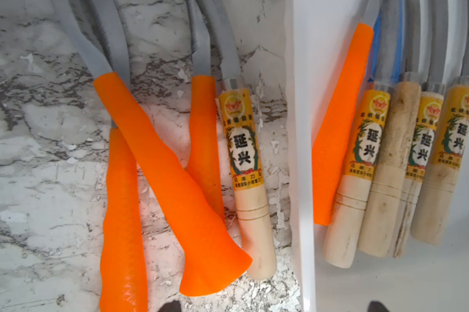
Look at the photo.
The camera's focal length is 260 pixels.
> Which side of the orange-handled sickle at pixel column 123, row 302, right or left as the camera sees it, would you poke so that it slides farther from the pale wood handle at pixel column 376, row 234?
Right
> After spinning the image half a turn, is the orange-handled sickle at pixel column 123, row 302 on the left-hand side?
No
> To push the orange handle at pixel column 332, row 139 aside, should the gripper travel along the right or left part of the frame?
Right
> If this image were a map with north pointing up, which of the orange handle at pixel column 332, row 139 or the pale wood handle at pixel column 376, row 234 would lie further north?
The orange handle
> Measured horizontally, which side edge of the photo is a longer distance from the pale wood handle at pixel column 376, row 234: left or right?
Left
